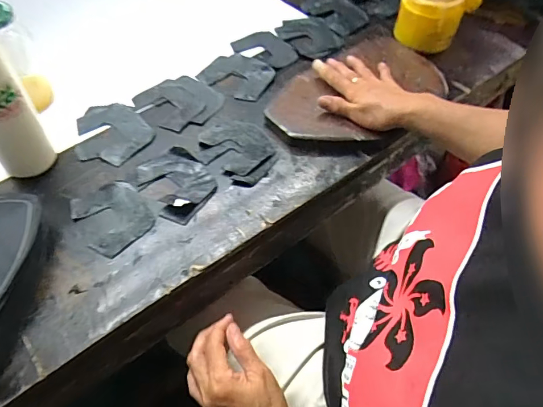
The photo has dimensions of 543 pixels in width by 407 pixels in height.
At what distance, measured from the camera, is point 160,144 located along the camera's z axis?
58.7 cm

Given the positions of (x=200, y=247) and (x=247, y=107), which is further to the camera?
(x=247, y=107)

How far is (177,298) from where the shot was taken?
47.8 cm

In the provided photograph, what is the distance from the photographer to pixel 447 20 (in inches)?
26.01

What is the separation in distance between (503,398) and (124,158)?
1.631 feet

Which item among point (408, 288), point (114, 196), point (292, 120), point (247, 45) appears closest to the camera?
point (408, 288)

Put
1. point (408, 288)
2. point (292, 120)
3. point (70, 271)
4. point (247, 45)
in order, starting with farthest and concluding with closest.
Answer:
point (247, 45), point (292, 120), point (70, 271), point (408, 288)

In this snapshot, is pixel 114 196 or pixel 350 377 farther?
pixel 114 196

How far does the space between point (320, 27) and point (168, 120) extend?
1.032 feet

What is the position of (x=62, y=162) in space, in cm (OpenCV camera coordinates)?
(-27.2, -5.3, 57.3)

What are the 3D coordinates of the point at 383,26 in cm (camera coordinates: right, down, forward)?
(18.9, -29.7, 73.9)

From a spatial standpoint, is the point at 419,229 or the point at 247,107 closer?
the point at 419,229

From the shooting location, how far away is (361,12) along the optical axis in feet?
2.497

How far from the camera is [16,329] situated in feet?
1.433

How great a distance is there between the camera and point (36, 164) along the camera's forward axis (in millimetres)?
546

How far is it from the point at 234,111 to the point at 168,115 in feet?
0.310

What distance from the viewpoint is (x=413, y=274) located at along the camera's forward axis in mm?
303

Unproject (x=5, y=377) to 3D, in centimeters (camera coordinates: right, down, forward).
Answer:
(-24.8, 16.2, 41.1)

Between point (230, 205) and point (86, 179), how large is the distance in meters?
0.187

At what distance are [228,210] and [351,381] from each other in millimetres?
268

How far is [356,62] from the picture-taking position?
25.18 inches

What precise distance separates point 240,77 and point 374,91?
0.212m

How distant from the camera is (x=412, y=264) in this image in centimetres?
30.8
